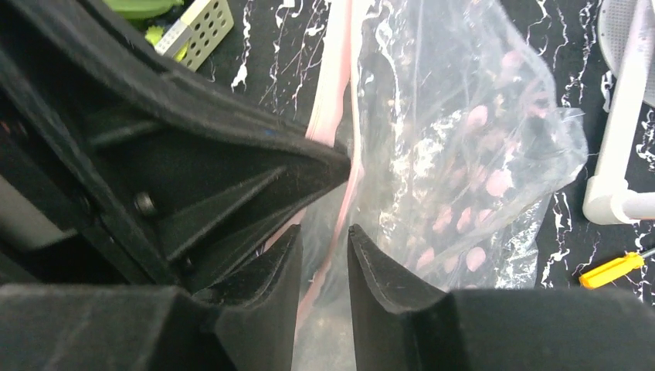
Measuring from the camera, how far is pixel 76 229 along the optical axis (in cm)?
7.1

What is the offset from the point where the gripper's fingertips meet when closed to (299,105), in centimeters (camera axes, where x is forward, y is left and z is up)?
(23.4, 3.1, 11.4)

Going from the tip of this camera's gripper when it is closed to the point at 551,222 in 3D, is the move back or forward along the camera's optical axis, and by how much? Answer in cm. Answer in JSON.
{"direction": "forward", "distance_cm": 22.1}

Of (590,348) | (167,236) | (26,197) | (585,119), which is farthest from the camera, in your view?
(585,119)

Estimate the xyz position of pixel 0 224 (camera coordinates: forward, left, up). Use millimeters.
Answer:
(61, 60, -7)

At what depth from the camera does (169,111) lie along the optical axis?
0.245ft

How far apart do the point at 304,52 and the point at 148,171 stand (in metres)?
0.338

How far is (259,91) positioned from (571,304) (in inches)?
15.23

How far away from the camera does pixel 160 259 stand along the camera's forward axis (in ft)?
0.308

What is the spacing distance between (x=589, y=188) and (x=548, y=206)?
0.045 m

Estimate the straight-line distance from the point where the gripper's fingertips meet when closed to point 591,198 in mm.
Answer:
349

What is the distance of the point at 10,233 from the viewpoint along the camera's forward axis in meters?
0.063

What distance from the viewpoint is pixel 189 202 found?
0.346 ft

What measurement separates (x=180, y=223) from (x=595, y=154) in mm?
452

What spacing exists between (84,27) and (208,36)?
338 millimetres

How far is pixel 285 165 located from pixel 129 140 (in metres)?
0.050

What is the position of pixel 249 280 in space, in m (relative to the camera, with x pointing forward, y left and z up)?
(0.085, 0.020, -0.023)

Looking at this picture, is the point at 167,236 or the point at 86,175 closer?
the point at 86,175

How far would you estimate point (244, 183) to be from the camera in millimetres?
112

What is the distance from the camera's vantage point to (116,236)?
0.082 m

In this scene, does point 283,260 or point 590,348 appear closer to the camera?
point 590,348

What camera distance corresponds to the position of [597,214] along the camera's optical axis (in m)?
0.345

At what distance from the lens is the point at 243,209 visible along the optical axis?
119 mm

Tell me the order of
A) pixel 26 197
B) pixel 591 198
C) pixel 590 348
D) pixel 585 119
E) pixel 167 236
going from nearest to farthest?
pixel 590 348
pixel 26 197
pixel 167 236
pixel 591 198
pixel 585 119

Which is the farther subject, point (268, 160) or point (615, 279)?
point (615, 279)

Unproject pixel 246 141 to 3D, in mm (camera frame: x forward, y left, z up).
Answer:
(96, 24, 14)

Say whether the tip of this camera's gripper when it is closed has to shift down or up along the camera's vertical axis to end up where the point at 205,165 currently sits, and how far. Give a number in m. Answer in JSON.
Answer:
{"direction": "up", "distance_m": 0.026}
